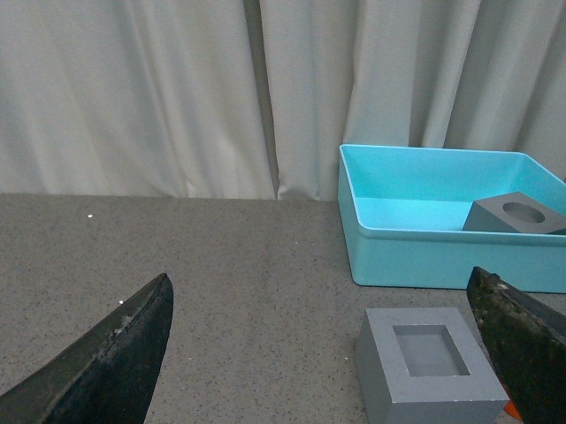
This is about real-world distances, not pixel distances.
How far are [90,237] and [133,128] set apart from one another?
18.4cm

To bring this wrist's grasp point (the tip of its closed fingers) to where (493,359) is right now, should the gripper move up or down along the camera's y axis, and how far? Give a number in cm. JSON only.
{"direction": "down", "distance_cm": 1.8}

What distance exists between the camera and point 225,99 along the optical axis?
546 mm

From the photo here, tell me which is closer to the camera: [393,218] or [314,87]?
[314,87]

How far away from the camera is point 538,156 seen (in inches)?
24.13

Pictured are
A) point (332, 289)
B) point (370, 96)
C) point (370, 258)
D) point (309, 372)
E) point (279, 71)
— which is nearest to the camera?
point (309, 372)

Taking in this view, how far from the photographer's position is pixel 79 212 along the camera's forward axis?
593 millimetres

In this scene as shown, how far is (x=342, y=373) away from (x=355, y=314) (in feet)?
0.269

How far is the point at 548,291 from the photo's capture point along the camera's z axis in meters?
0.455

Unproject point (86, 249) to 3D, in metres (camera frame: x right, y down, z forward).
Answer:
(-0.288, 0.047, 0.515)

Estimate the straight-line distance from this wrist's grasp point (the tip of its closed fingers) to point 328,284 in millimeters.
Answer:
376

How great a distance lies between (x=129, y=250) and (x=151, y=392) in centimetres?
47.0

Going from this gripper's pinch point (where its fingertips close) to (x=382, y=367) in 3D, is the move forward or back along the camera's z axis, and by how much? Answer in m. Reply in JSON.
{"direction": "forward", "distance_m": 0.181}

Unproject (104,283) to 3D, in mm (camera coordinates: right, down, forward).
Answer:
(-233, 86, 460)

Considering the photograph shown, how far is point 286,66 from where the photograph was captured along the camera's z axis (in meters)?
0.499

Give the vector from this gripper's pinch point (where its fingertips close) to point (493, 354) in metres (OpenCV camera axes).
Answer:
(0.044, 0.017, -0.012)

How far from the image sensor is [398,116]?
564mm

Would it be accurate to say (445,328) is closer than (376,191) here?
Yes

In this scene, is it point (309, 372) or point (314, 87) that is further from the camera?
point (314, 87)

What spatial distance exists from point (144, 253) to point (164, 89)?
0.250 m

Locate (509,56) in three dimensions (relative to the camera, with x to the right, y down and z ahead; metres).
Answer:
(0.338, -0.239, 0.520)

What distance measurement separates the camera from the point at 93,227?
1.833 ft

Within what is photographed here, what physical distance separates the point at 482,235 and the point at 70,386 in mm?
428

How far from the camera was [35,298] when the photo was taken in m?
0.435

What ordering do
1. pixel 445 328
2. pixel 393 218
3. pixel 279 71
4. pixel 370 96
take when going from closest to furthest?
pixel 445 328
pixel 279 71
pixel 370 96
pixel 393 218

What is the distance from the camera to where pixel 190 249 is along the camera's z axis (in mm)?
522

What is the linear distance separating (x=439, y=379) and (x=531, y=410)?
8.82 inches
